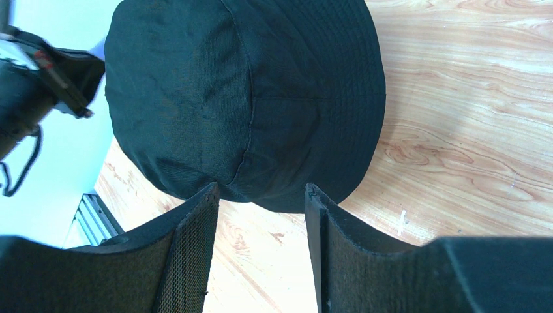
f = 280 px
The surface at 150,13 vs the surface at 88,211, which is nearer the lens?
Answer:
surface at 150,13
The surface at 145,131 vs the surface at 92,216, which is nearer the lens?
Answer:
surface at 145,131
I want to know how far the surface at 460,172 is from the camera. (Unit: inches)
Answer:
10.6
